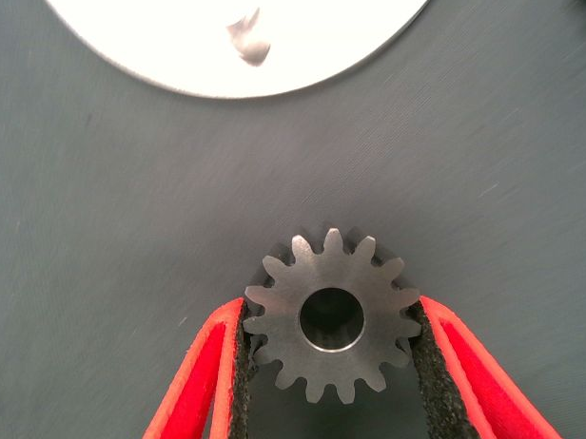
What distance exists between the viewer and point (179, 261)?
0.119 meters

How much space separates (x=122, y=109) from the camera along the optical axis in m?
0.119

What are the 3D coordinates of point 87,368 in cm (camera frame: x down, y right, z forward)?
(4.9, -6.8, 12.1)

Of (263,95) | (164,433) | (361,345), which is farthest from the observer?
(263,95)

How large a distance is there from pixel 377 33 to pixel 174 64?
6.3 cm

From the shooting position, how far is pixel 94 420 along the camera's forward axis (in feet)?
0.396

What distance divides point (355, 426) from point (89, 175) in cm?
11.9

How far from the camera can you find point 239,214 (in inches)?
4.62

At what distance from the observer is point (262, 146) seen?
4.58 inches

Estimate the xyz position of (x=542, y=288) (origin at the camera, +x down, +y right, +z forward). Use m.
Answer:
(0.022, 0.080, 0.115)

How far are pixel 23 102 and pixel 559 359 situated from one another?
0.194 metres

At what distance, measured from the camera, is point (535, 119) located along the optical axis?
0.374ft

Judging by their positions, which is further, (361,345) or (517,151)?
(517,151)

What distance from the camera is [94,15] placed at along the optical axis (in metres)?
0.114

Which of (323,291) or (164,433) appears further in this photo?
(323,291)

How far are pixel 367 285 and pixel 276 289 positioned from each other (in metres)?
0.021

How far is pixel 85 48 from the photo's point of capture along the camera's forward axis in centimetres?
11.9

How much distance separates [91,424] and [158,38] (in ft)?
0.417

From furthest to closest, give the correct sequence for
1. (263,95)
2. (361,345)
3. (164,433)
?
(263,95)
(361,345)
(164,433)

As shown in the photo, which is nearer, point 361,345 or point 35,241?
point 361,345

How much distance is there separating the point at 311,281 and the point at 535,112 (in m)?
0.092

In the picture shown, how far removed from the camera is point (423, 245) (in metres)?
0.116

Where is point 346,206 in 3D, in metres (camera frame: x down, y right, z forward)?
(-0.004, 0.017, 0.116)
